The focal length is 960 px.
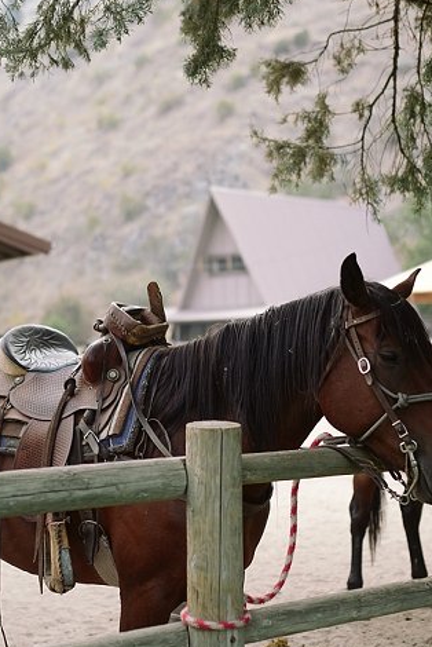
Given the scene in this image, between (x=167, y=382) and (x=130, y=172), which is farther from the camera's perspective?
(x=130, y=172)

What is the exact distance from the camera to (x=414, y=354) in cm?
265

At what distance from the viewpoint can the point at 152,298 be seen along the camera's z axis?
3379 millimetres

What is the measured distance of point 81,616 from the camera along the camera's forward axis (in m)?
5.71

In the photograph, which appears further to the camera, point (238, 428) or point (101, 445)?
point (101, 445)

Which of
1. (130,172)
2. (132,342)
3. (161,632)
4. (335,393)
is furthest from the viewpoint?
(130,172)

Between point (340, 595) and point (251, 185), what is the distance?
52511mm

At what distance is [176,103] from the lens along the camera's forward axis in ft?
206

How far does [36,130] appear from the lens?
6734 centimetres

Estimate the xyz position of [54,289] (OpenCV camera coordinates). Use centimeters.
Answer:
(-912, -190, 5420)

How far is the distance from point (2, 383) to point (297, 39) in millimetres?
54956

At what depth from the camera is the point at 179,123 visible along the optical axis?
6104cm

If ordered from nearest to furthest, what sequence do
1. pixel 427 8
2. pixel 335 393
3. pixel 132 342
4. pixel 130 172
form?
pixel 335 393
pixel 132 342
pixel 427 8
pixel 130 172

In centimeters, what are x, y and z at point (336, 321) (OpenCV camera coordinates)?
(34, -1, 275)

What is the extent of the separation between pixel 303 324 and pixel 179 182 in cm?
5432

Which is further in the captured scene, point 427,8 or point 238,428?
point 427,8

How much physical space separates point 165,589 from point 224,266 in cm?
2683

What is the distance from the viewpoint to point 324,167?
17.3 feet

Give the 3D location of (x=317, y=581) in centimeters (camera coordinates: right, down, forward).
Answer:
(69, 176, 663)

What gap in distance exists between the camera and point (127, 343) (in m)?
3.22

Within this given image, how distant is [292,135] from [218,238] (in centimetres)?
1592

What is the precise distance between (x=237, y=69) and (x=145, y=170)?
11.7 metres

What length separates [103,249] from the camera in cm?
5445
